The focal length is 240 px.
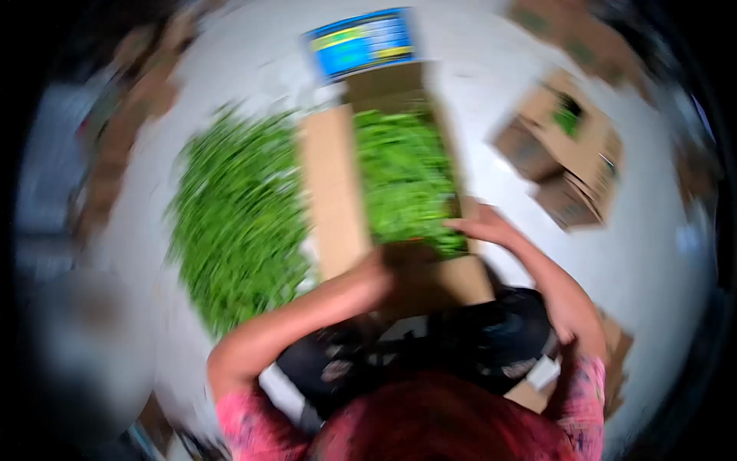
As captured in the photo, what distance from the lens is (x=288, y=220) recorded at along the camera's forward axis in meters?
0.72

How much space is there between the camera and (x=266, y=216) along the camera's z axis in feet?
2.31

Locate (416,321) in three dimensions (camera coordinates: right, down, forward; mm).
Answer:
(133, 290, 731)

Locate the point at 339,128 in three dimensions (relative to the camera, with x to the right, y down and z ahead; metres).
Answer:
(-0.072, -0.204, 0.429)

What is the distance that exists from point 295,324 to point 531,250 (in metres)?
0.35

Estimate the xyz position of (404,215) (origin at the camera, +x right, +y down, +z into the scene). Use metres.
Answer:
(0.055, -0.034, 0.455)

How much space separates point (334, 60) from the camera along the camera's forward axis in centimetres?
43.2

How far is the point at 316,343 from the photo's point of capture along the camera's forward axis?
0.33 meters

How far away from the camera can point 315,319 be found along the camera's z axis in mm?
254

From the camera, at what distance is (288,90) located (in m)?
0.81

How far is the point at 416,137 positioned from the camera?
45.1 centimetres

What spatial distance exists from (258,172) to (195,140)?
0.53 metres

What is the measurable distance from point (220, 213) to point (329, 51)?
612 millimetres

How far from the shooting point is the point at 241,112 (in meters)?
0.82

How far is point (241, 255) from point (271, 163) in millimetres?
341

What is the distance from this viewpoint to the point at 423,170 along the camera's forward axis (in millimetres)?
460
